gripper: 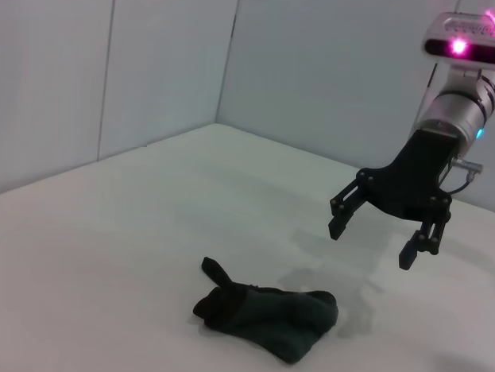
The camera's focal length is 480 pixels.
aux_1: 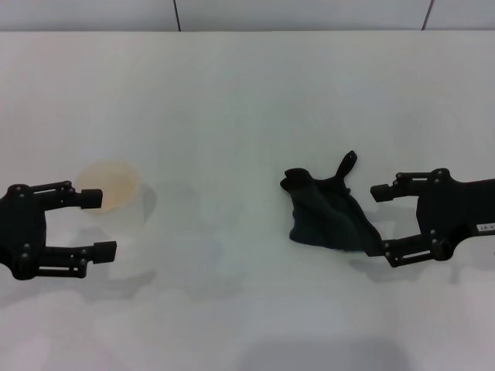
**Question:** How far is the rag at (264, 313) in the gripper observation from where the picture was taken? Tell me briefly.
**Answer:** Close to 43 centimetres.

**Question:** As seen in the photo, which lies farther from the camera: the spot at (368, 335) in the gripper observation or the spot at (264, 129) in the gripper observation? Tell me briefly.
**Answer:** The farther one is the spot at (264, 129) in the gripper observation.

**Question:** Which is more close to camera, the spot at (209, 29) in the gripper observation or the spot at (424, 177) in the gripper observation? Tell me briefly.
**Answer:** The spot at (424, 177) in the gripper observation sits closer.

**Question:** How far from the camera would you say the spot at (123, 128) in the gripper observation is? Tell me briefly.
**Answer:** 74 centimetres from the camera.

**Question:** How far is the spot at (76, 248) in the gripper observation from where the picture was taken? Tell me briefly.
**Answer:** I'd say 50 centimetres.

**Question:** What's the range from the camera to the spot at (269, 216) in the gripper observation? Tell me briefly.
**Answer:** Approximately 67 centimetres.

